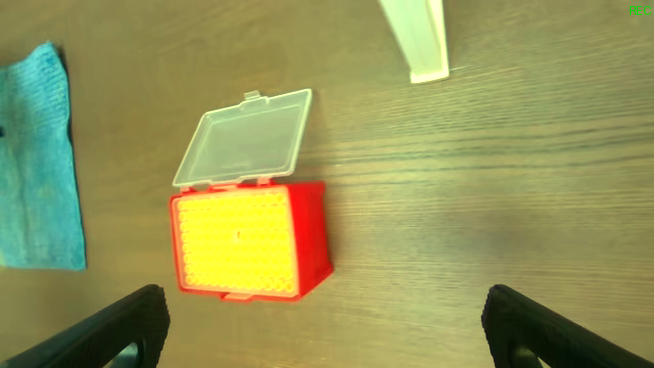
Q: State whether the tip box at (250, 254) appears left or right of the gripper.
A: With respect to the fingers, the tip box at (250, 254) is located on the left.
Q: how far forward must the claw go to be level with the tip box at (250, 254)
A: The remaining forward travel before the fingers are even with the tip box at (250, 254) is 0.127 m.
